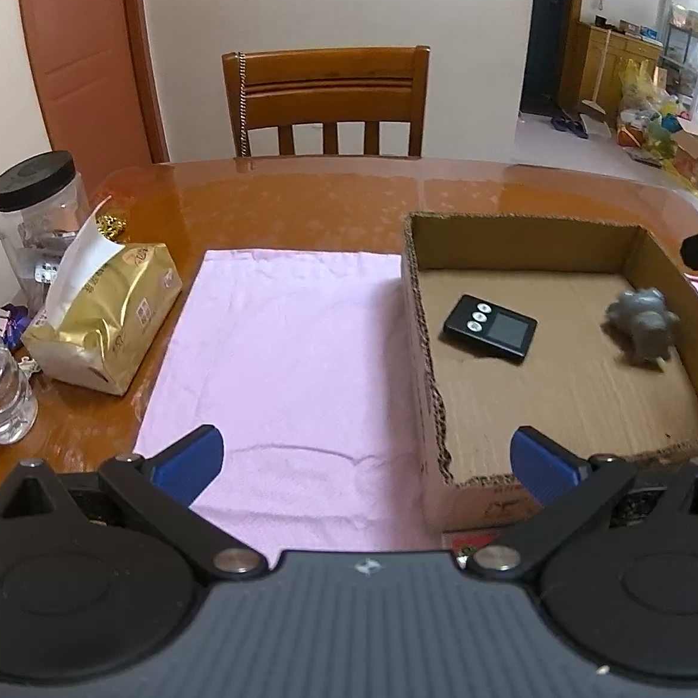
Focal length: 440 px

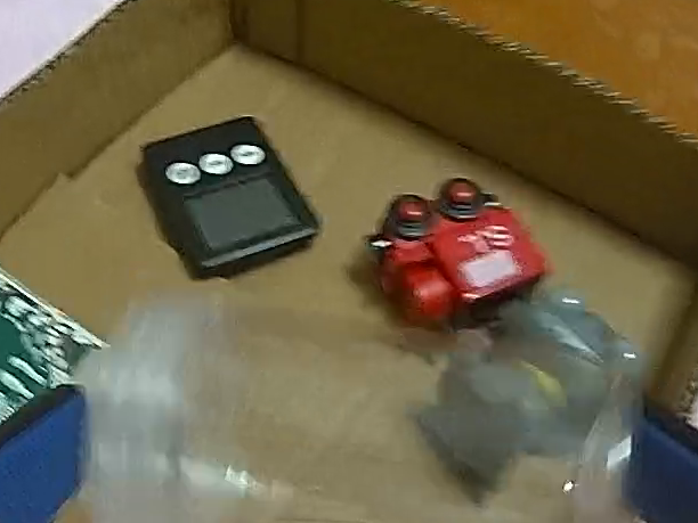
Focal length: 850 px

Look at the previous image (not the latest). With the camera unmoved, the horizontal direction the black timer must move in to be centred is left.
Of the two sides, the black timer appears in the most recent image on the left.
